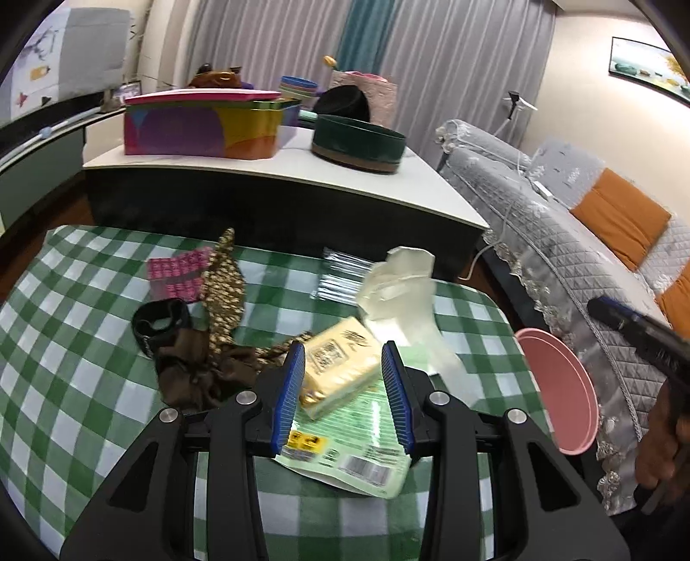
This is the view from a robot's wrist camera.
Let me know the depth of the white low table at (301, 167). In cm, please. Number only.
29.4

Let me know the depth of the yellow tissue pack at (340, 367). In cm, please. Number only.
17.6

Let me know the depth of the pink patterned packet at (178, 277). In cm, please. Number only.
22.8

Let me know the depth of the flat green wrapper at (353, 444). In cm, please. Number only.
15.4

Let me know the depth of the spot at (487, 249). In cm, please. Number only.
102.1

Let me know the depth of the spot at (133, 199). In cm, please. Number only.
25.6

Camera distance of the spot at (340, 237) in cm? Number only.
31.0

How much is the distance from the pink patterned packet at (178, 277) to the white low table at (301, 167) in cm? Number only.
18.6

